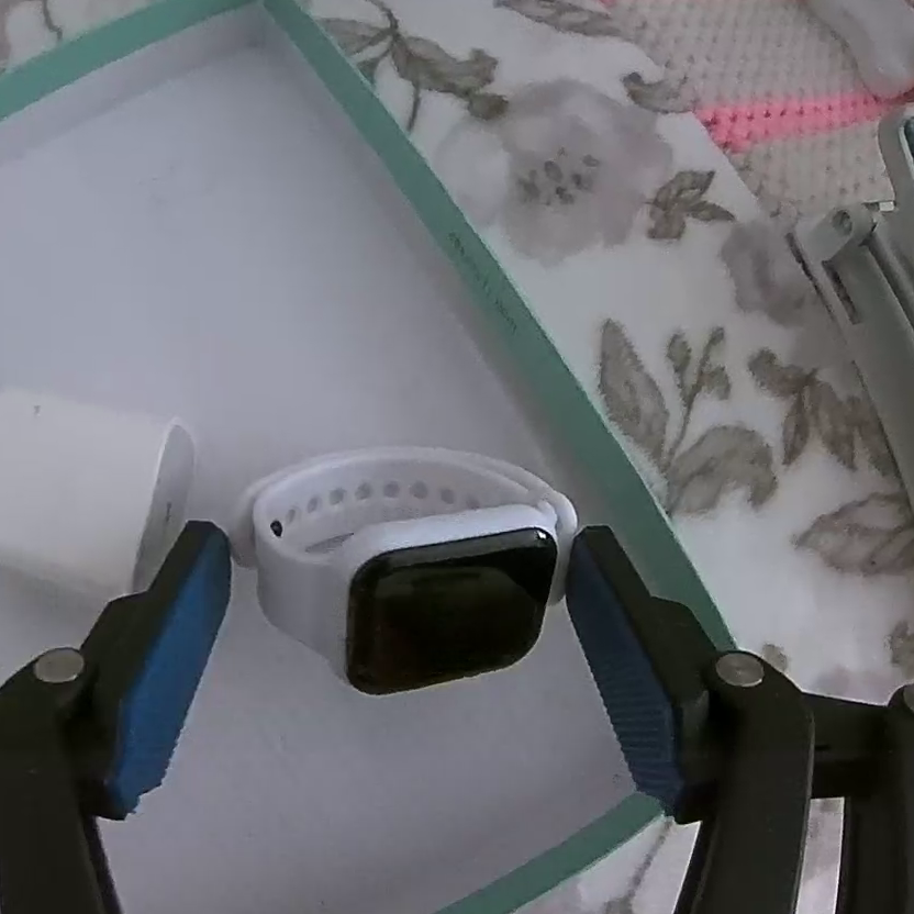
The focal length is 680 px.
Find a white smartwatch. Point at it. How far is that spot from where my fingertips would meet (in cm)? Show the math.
Where the fingertips would meet: at (393, 543), depth ~ 12.9 cm
White smartwatch: at (415, 567), depth ~ 9.5 cm
Forward = object depth - fingertip depth = 9.5 - 12.9 = -3.4 cm
Right of the fingertips ~ 0.3 cm
Down from the fingertips ~ -0.6 cm
Total distance = sqrt(forward**2 + right**2 + down**2) = sqrt((-3.4)**2 + 0.3**2 + (-0.6)**2) = 3.5 cm
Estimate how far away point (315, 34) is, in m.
0.165
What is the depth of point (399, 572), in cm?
9.5
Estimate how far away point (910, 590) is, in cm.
14.9
